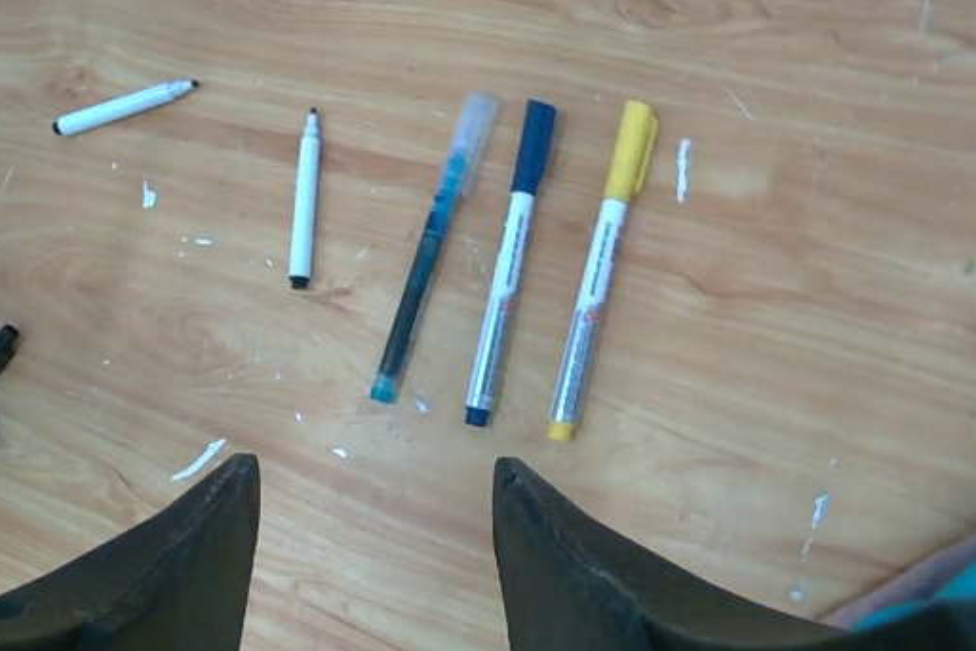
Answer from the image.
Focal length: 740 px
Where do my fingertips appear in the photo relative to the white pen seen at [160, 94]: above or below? The fingertips appear below the white pen seen at [160, 94] in the photo.
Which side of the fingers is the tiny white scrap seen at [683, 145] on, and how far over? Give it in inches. Approximately 5.1 in right.
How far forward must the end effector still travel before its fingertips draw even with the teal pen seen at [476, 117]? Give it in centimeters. 21.3 cm more.
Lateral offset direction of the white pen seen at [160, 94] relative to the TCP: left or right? Pretty sure it's left.
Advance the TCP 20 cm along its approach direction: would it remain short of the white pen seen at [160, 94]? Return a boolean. true
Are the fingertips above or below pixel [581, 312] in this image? In the image, the fingertips are below pixel [581, 312].
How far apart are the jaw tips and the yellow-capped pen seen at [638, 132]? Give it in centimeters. Distance is 22.0 cm.
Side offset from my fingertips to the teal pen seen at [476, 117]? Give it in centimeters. That's 4.8 cm right.
